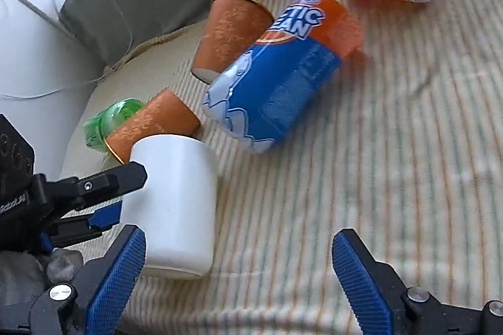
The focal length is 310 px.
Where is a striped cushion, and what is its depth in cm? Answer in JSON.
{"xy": [473, 153], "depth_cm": 13.5}
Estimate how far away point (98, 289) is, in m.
0.07
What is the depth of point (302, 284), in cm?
17.0
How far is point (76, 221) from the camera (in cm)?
23.9
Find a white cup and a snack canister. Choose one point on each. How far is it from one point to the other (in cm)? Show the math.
White cup: at (172, 209), depth ≈ 19.9 cm
Snack canister: at (257, 98), depth ≈ 19.9 cm
Difference in the image plane ≈ 9.2 cm
Depth difference = 19.9 - 19.9 = 0.0 cm
Total distance = sqrt(difference in the image plane^2 + depth difference^2) = sqrt(9.2^2 + 0.0^2) = 9.2 cm
